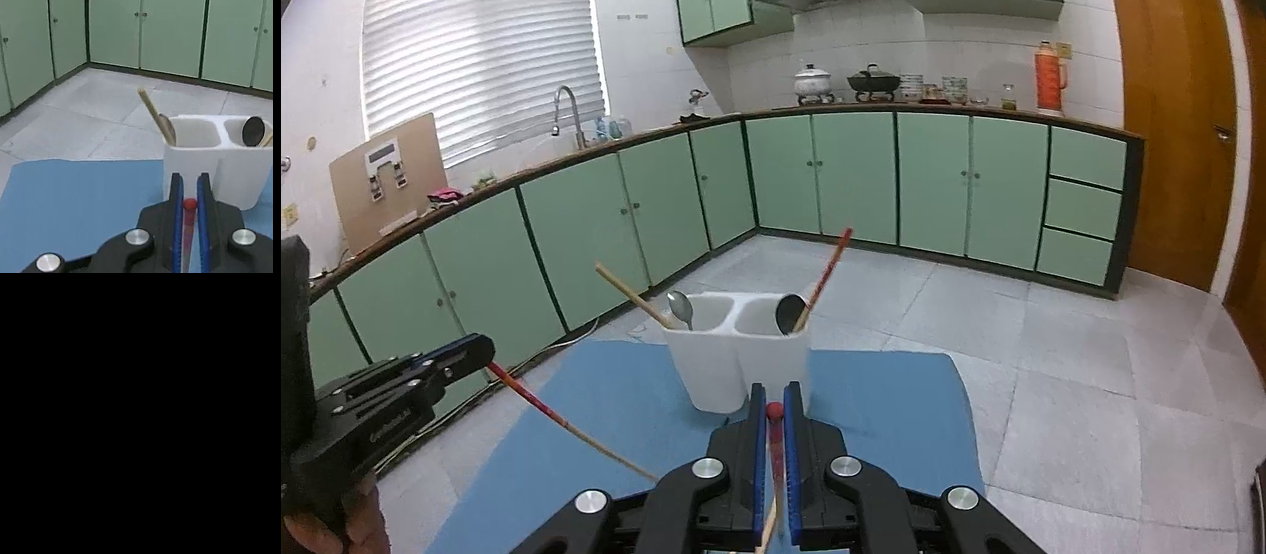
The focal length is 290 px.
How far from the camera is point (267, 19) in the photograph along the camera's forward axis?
1.538 m

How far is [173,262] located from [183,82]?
6.721ft

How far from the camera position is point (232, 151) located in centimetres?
32.9

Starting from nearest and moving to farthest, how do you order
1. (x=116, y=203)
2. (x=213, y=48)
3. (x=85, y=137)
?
(x=116, y=203) → (x=85, y=137) → (x=213, y=48)

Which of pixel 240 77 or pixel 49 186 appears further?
pixel 240 77

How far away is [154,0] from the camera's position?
1800mm

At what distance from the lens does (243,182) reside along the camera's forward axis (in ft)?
1.179

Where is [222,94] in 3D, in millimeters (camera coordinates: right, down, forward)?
(584, -287, 1881)

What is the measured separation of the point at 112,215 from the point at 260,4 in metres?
1.643

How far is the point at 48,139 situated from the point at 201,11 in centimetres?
123.4

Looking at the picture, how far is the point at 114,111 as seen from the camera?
170.0 centimetres

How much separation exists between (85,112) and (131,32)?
0.740 metres

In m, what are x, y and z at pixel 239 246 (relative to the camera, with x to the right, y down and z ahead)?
(0.026, 0.030, 0.069)

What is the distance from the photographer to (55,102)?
1.808 meters

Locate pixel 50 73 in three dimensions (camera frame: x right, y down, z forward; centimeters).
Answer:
(-60.8, -42.3, 188.9)

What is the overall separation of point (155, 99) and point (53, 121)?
0.665 metres

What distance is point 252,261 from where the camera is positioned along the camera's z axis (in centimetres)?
6.4

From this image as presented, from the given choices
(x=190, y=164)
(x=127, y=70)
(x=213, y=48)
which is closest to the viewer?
(x=190, y=164)

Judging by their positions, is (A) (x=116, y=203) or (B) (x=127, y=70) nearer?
(A) (x=116, y=203)

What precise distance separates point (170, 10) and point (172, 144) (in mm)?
1704

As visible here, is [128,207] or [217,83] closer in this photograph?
[128,207]

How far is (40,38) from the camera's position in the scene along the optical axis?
1.695m

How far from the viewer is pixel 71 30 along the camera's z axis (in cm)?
197.8
